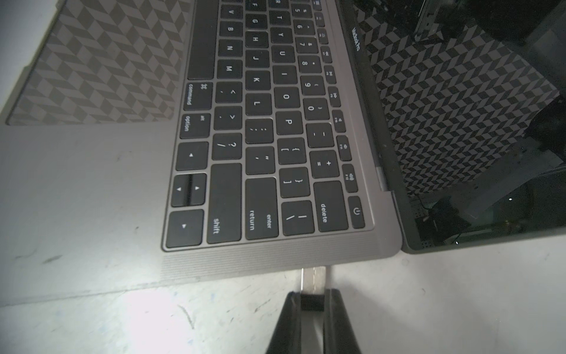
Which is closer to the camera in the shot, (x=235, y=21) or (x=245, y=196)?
(x=245, y=196)

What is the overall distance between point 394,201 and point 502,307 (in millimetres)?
78

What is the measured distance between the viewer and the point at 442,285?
0.11 meters

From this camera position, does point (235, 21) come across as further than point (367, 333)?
Yes

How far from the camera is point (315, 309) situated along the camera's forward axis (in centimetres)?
9.2

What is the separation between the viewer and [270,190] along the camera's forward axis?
4.03 inches

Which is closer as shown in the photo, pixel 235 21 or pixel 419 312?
pixel 419 312

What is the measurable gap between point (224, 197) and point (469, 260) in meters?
0.14

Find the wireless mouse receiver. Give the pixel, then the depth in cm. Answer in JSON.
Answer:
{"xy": [312, 279], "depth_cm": 9.6}

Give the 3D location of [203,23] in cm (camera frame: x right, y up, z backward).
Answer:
(-5.6, 9.5, -12.7)

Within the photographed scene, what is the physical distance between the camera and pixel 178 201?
9.5cm

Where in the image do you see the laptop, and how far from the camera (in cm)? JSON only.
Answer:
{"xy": [91, 171], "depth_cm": 10.4}

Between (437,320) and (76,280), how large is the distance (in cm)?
17.4

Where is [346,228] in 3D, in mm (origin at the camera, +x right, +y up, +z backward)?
(29, -22, -101)

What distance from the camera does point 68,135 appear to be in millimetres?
109

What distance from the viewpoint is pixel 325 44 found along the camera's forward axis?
0.434 feet

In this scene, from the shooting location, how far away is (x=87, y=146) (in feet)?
0.35

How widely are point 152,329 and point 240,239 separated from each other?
52mm

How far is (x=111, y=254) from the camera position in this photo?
93 mm
